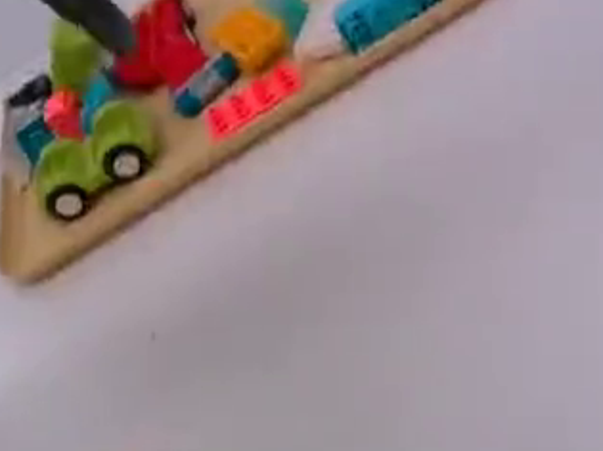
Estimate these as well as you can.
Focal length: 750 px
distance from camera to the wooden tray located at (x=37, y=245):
51.9 centimetres.
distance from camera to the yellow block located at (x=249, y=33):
49.7 centimetres.
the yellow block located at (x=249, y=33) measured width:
3.7 centimetres.
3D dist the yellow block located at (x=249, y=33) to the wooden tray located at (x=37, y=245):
20.3 centimetres.
